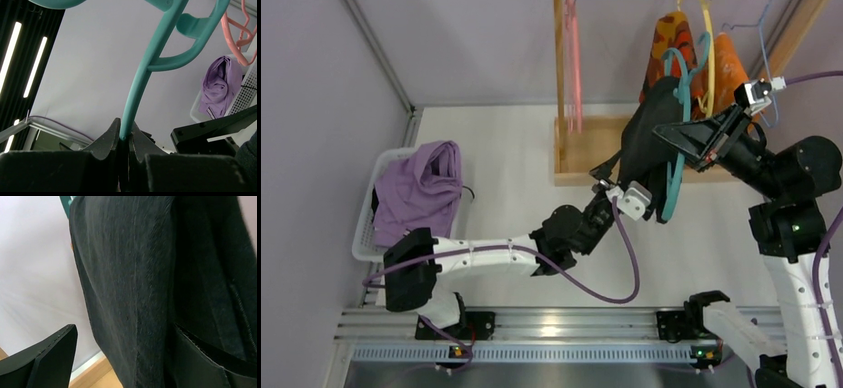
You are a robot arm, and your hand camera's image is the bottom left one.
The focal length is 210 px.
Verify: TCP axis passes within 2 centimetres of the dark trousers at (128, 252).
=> no
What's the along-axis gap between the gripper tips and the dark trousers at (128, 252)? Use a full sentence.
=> The approach-axis offset between the TCP and the dark trousers at (128, 252) is 20 millimetres.
